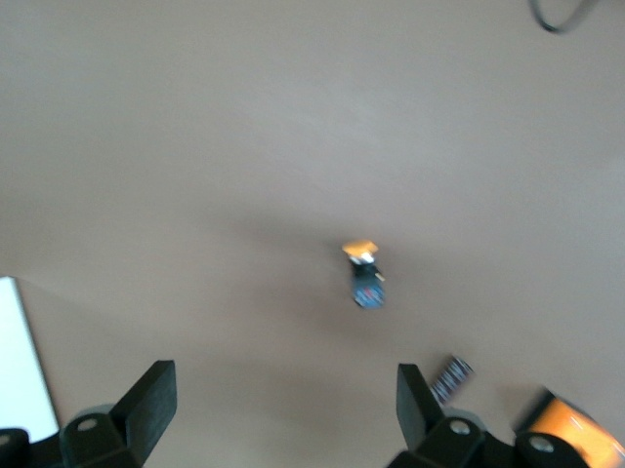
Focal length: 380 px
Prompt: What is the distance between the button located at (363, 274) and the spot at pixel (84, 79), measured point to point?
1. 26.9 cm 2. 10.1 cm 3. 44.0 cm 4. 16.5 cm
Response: 3. 44.0 cm

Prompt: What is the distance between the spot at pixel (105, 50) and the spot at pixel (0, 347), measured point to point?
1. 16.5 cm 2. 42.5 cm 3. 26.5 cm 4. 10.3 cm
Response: 2. 42.5 cm

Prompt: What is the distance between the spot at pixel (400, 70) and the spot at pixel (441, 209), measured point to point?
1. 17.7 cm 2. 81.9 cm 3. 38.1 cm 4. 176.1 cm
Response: 1. 17.7 cm

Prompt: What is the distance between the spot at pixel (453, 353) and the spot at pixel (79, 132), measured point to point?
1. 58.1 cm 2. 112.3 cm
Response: 1. 58.1 cm

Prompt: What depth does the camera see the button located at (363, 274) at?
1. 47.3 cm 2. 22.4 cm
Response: 1. 47.3 cm

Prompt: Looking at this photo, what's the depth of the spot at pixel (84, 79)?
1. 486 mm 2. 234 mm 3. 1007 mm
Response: 1. 486 mm

